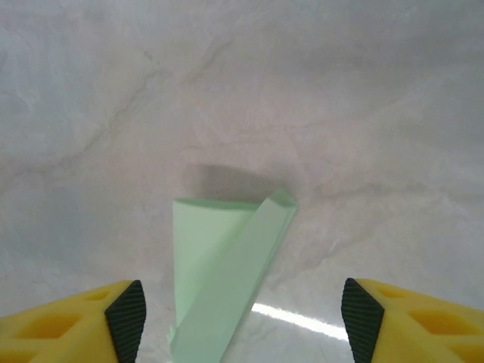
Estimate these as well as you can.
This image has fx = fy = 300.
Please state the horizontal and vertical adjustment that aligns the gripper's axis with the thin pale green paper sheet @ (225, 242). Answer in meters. left by 0.010, then down by 0.040
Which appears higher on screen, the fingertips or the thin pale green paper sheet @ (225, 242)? the thin pale green paper sheet @ (225, 242)
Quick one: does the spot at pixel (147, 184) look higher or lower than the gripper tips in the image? higher
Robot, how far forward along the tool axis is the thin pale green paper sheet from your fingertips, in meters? 0.078
